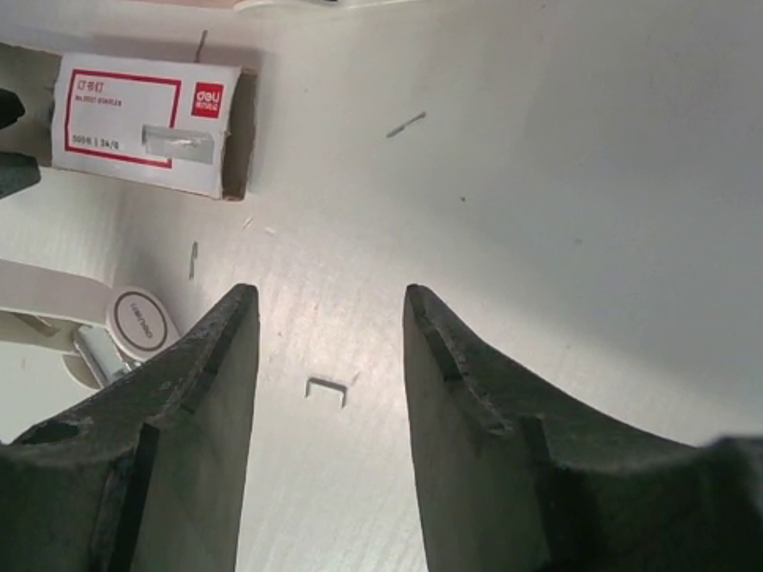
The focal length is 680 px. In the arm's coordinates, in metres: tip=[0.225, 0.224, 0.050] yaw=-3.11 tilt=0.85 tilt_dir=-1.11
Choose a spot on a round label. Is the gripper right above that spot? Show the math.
Round label: at (139, 317)
Spot straight below the gripper: (402, 260)
Gap right in the picture ~ -0.084 m
Gap up in the picture ~ -0.023 m
Picture right, in the arm's axes = (cos(yaw), sin(yaw)) = (cos(-3.11), sin(-3.11)) = (-1.000, -0.032)
Picture up, in the arm's axes = (-sin(yaw), cos(yaw)) = (0.032, -1.000)
Move = gap right * picture right + gap up * picture up = -0.084 * (-1.000, -0.032) + (-0.023) * (0.032, -1.000) = (0.083, 0.026) m
Target = tip + move = (0.225, 0.224) + (0.083, 0.026) = (0.308, 0.250) m
Length of the move = sqrt(0.083**2 + 0.026**2) = 0.087 m
Lined up (within 0.02 m)? 0.087 >= 0.02, so no
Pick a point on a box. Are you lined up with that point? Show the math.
Box: at (139, 120)
Spot straight below the gripper: (402, 260)
Gap right in the picture ~ -0.081 m
Gap up in the picture ~ 0.040 m
Picture right, in the arm's axes = (cos(yaw), sin(yaw)) = (cos(-3.11), sin(-3.11)) = (-1.000, -0.032)
Picture up, in the arm's axes = (-sin(yaw), cos(yaw)) = (0.032, -1.000)
Move = gap right * picture right + gap up * picture up = -0.081 * (-1.000, -0.032) + 0.040 * (0.032, -1.000) = (0.082, -0.037) m
Target = tip + move = (0.225, 0.224) + (0.082, -0.037) = (0.307, 0.187) m
Length of the move = sqrt(0.082**2 + (-0.037)**2) = 0.090 m
Lined up (within 0.02 m)? 0.090 >= 0.02, so no
